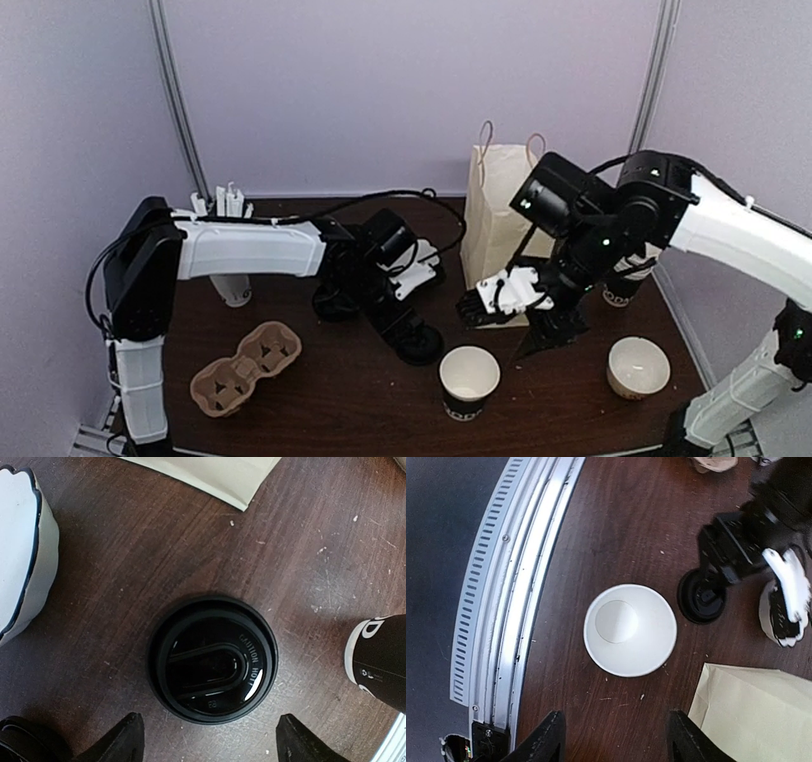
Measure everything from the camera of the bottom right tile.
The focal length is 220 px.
Input: How far to the left or right of where the gripper is pointing is the cup located at x=629, y=630? Use a full sentence.
Output: The lateral shift required before the jaws line up with the cup located at x=629, y=630 is 0.022 meters to the right.
Input: How much further along its pointing direction must the tool tip go to reach the level of the cup located at x=629, y=630? Use a full sentence.
Output: Measured along the approach axis, the fingertips are short of the cup located at x=629, y=630 by 0.197 meters.
